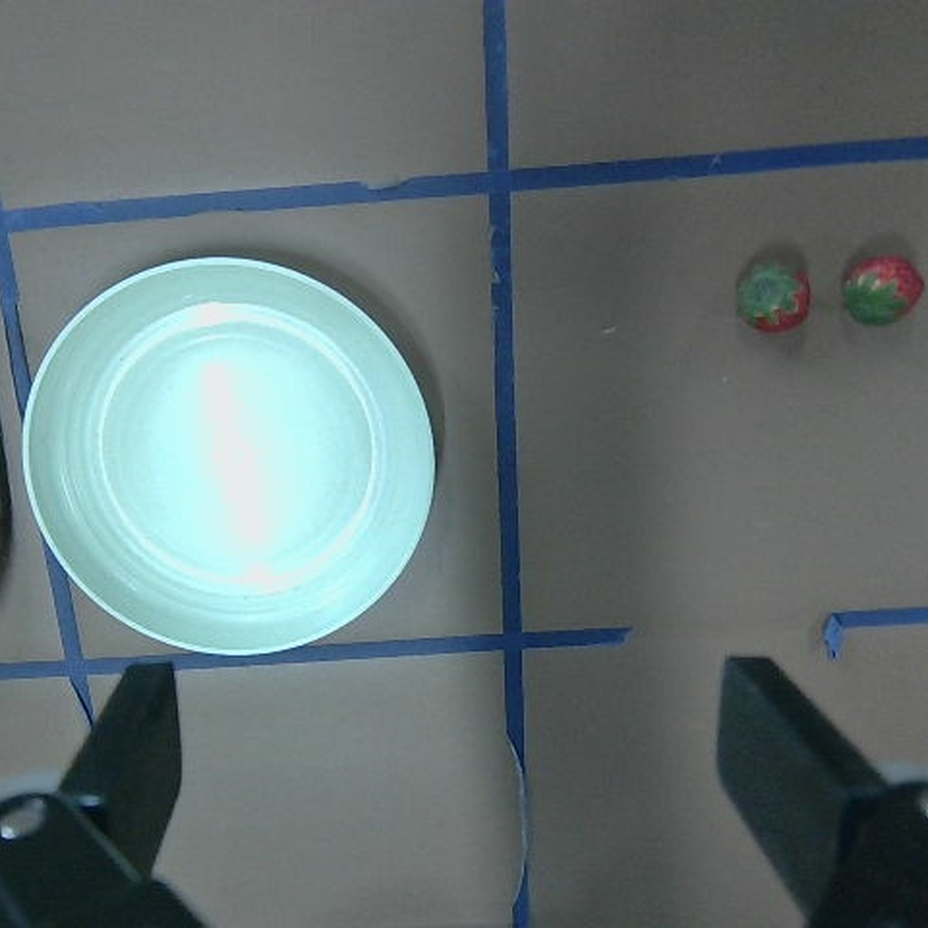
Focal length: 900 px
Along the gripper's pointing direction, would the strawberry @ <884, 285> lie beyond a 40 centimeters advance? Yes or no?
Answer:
No
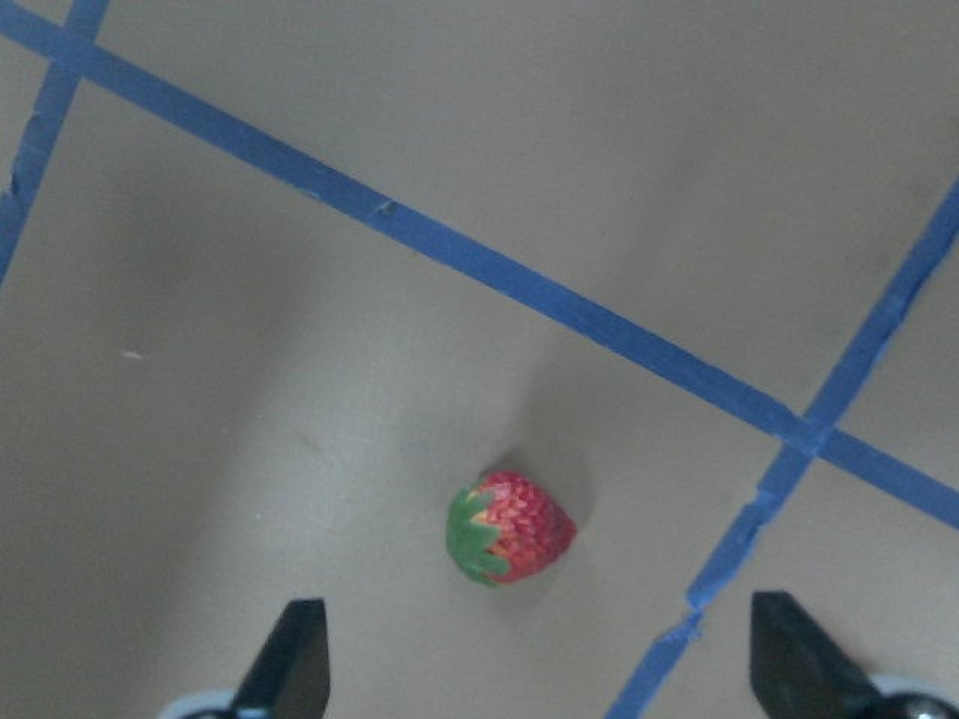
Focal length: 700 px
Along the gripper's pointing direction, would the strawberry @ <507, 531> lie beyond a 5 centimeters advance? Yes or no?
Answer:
No
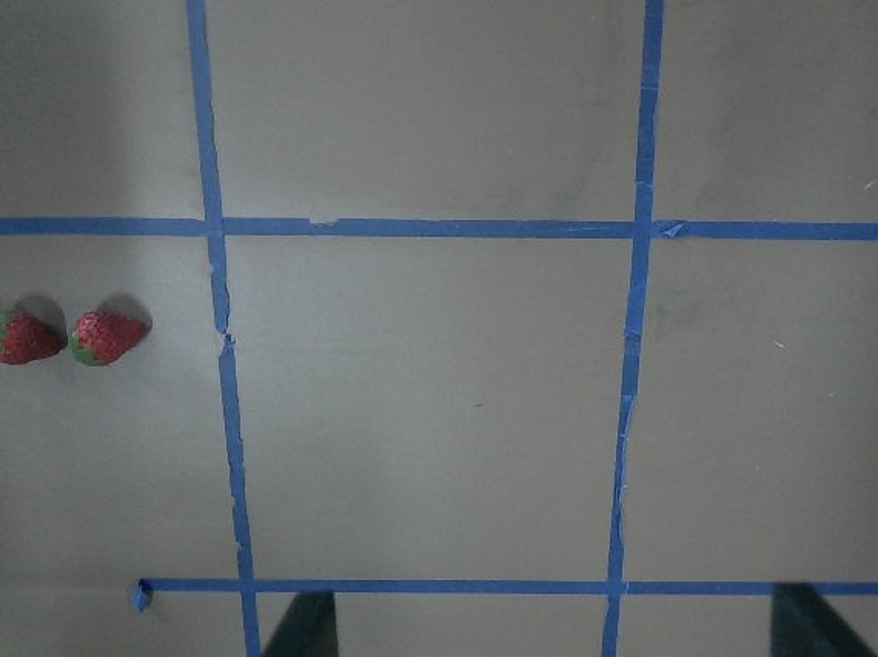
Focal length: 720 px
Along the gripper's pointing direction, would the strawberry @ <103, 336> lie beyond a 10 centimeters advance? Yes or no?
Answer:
Yes
